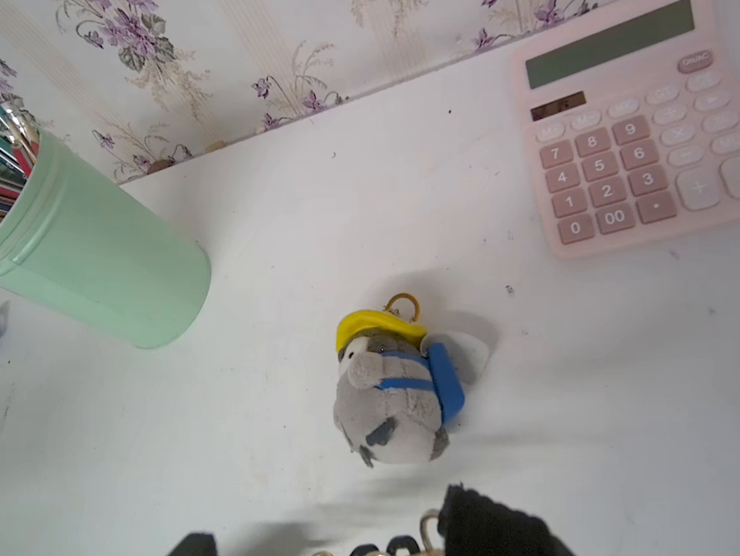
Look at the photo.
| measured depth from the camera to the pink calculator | 26 centimetres |
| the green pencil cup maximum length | 15 centimetres |
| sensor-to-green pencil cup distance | 29 centimetres |
